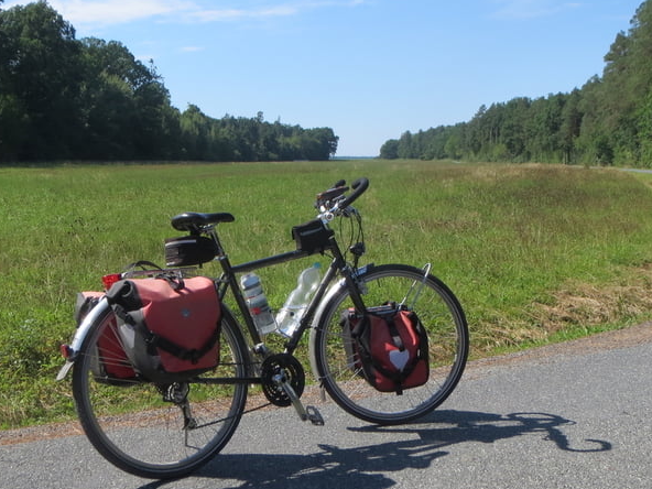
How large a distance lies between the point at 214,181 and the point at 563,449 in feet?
105

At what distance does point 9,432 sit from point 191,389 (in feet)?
3.43

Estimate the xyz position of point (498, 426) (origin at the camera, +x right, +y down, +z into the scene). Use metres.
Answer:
(0.97, 1.02, 3.94)

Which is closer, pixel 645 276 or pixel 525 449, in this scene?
pixel 525 449

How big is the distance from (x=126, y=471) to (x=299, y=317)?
121 cm

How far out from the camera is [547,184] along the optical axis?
2754 cm

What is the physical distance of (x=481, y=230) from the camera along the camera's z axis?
1383 centimetres

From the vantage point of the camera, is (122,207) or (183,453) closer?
(183,453)

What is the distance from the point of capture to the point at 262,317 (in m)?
3.74

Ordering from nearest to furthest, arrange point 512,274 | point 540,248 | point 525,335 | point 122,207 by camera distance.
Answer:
point 525,335 < point 512,274 < point 540,248 < point 122,207

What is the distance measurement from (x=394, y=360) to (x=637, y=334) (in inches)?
130

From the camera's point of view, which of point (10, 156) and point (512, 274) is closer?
point (512, 274)

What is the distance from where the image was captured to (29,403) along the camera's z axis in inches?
181

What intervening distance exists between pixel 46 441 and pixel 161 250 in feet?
25.0

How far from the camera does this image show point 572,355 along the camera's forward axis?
546 centimetres

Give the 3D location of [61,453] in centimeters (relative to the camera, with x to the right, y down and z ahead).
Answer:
(-136, 107, 358)

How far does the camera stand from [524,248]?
36.1ft

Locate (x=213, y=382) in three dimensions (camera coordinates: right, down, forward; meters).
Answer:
(-0.57, 0.69, 3.51)

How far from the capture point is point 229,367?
11.8 ft

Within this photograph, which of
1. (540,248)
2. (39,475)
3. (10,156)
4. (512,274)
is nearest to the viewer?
(39,475)

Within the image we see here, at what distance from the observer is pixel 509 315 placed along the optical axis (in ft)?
22.8

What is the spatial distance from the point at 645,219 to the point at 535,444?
1402cm

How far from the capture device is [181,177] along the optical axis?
39819 millimetres
